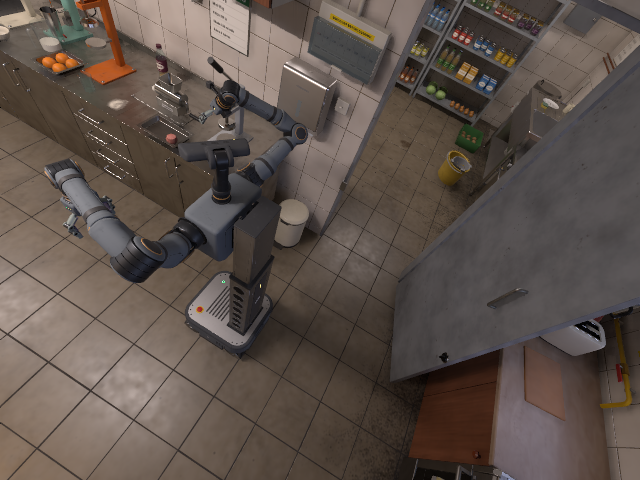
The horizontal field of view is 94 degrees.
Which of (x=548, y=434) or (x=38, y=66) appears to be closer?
(x=548, y=434)

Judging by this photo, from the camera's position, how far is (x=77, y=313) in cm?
189.9

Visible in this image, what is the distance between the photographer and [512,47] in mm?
4048

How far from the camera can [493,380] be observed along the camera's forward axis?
1.577 metres

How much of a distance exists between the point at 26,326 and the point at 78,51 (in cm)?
179.6

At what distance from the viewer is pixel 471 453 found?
1.444 m

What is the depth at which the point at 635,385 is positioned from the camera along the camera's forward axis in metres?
1.502

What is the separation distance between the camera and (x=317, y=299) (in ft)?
7.783

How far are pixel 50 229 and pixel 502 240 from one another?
2.933 m

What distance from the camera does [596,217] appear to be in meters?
1.044

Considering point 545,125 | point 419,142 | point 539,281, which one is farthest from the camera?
point 419,142

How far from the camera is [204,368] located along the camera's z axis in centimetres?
191.2

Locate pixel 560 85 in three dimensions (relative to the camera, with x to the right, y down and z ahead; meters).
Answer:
(3.317, -2.131, 4.090)

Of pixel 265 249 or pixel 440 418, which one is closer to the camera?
pixel 265 249

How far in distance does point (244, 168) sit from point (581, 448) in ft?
6.709

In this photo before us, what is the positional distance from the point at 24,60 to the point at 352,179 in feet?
8.626

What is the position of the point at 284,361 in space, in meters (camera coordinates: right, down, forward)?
(-0.246, 0.843, 2.057)

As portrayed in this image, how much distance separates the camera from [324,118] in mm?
1821

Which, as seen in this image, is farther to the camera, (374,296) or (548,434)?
(374,296)

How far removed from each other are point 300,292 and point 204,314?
30.18 inches

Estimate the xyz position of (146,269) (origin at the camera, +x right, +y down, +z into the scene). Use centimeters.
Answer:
(-40.7, 6.9, 69.6)

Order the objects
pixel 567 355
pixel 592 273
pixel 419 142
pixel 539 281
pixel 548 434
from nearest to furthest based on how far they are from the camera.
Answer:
1. pixel 592 273
2. pixel 539 281
3. pixel 548 434
4. pixel 567 355
5. pixel 419 142

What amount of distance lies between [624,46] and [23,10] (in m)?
5.790
